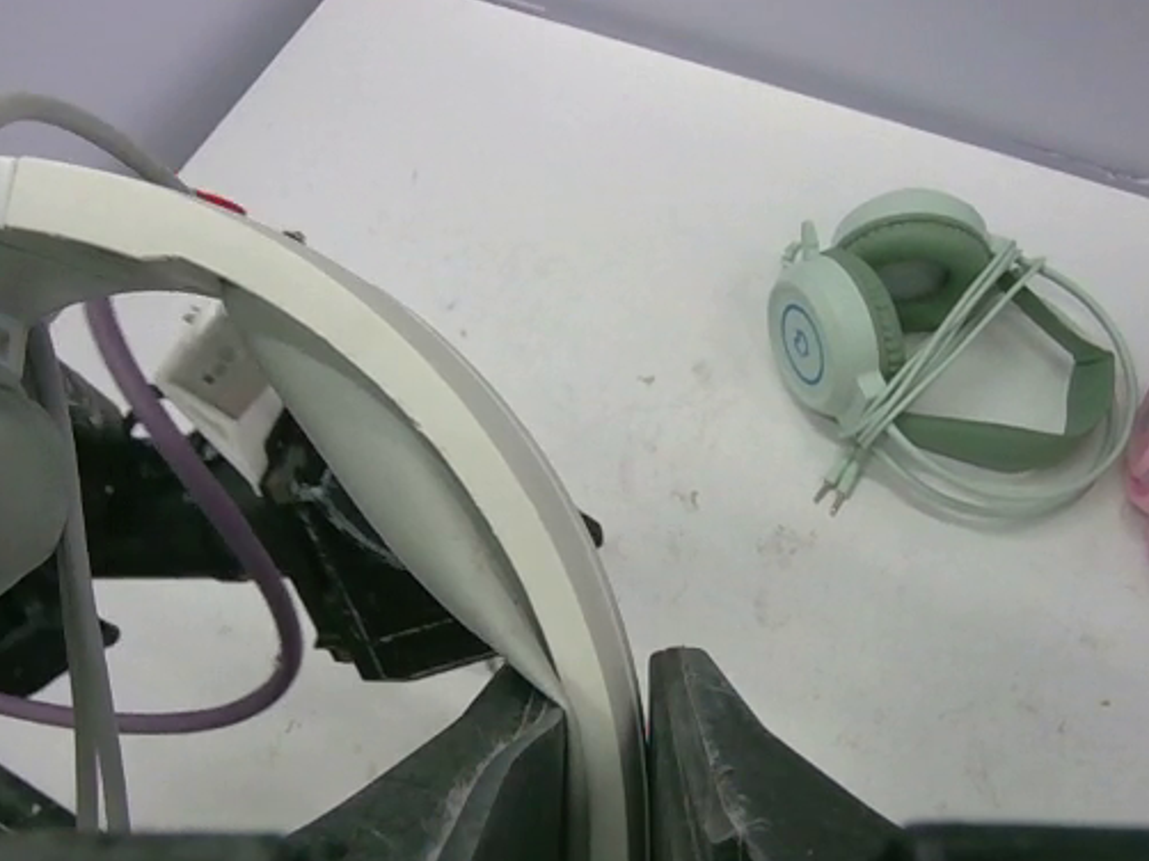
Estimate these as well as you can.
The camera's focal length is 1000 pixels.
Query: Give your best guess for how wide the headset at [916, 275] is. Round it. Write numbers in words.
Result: twenty-one centimetres
